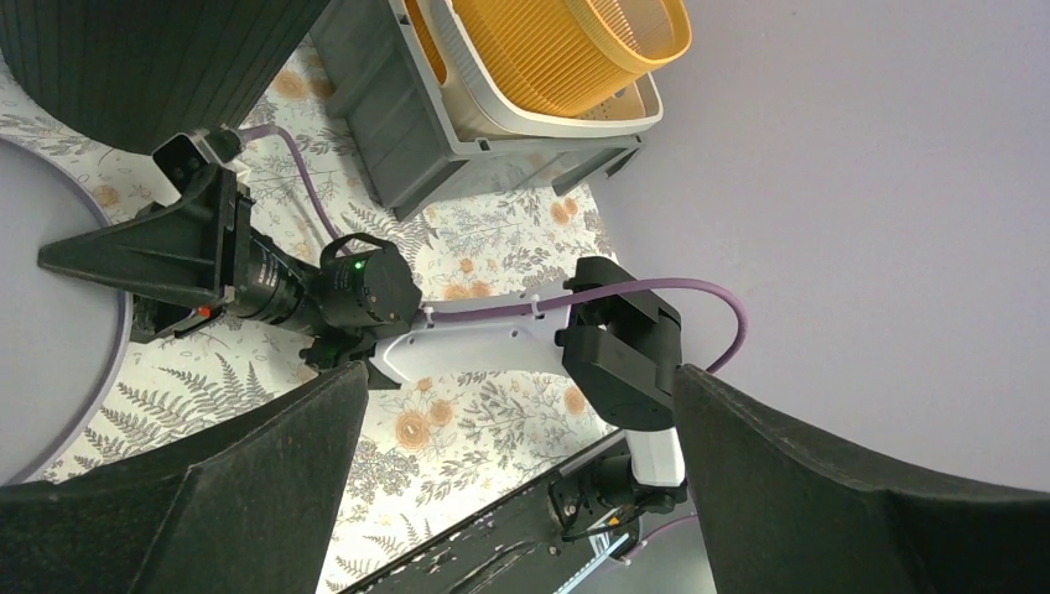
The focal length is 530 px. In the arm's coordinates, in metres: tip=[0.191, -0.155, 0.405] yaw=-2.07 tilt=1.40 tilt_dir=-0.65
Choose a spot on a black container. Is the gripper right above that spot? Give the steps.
Black container: at (144, 68)
Where the gripper would land: (197, 496)
Gap right in the image ≈ -0.129 m
Gap up in the image ≈ 0.263 m
Image right, in the arm's axes = (cos(yaw), sin(yaw)) = (cos(-2.07), sin(-2.07)) = (-0.479, -0.878)
Image up, in the arm's axes = (-sin(yaw), cos(yaw)) = (0.878, -0.479)
Move = gap right × image right + gap up × image up = -0.129 × (-0.479, -0.878) + 0.263 × (0.878, -0.479) = (0.293, -0.013) m
Target = tip + move = (0.191, -0.155) + (0.293, -0.013) = (0.484, -0.168) m
Distance to move = √(0.293² + (-0.013)²) = 0.293 m
Lined up (within 0.02 m)? 0.293 ≥ 0.02, so no
